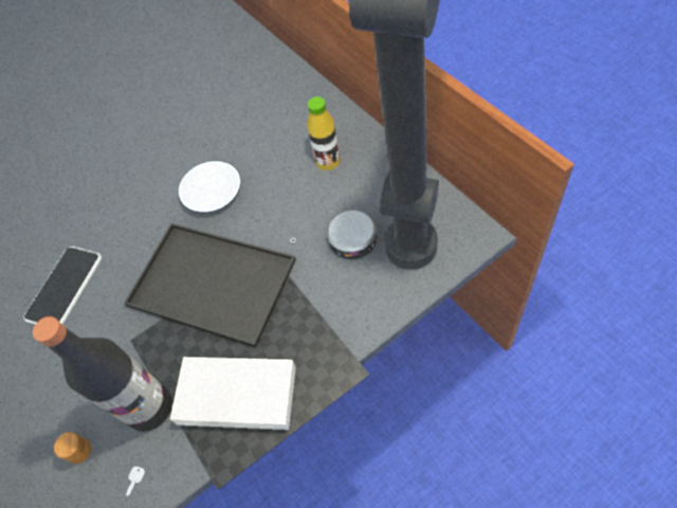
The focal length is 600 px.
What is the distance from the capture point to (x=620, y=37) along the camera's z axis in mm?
2087

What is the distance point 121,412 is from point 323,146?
55.7cm

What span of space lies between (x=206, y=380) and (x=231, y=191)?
15.07 inches

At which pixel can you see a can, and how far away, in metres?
[351,234], 1.015 metres

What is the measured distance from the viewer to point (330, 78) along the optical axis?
4.705ft

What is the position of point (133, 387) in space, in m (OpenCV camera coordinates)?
(-0.278, 0.181, 0.809)

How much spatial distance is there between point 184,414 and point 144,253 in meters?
0.34

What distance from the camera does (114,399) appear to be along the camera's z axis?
2.592 feet

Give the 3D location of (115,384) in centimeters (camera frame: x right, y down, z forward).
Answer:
(-28.8, 16.9, 77.0)

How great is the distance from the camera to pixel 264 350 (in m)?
0.96

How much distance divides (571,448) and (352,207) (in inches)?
32.44

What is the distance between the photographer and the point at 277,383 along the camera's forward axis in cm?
89.5

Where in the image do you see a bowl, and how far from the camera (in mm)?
(208, 186), 1147 mm

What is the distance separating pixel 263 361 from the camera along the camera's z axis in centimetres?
91.6

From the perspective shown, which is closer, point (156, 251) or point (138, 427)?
point (138, 427)

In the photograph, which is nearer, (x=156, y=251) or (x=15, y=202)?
(x=156, y=251)

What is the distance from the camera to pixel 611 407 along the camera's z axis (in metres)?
1.45

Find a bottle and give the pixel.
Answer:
[107,376]

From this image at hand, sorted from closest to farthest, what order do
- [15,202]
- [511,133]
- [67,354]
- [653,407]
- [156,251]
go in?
[67,354], [511,133], [156,251], [15,202], [653,407]

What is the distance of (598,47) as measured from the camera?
2.08m

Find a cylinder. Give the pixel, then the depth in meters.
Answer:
(72, 448), 0.871 meters
